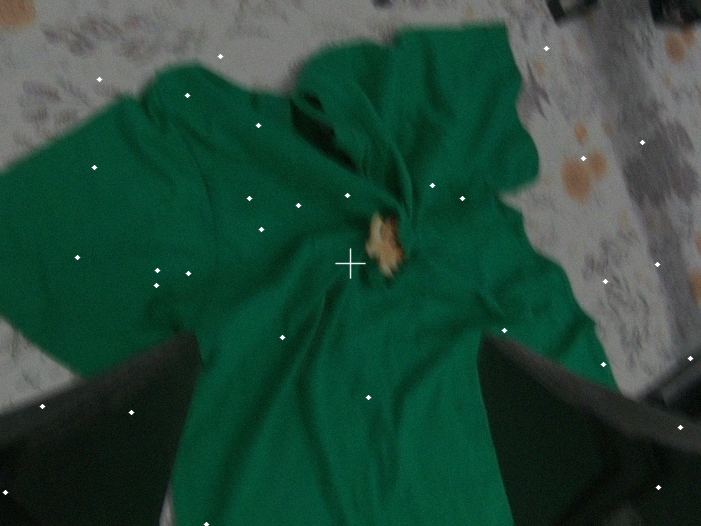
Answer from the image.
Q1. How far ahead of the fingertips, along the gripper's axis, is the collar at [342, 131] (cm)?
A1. 23.2cm

